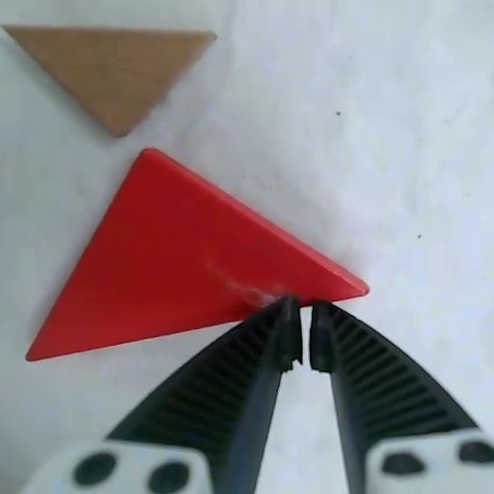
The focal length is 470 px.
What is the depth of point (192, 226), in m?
0.127
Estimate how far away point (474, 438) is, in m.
0.080
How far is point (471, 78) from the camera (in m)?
0.128
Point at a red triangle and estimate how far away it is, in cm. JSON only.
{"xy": [171, 268], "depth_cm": 12.7}
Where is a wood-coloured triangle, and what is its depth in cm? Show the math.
Position in the image: (115, 67)
Edges: (105, 127), (109, 28)
Span in the image = sqrt((109 - 105)^2 + (127 - 28)^2) = 99 px
True span: about 2.5 cm
Distance = focal length * true span / span in the image = 470 * 2.5 / 99 = 11.9 cm
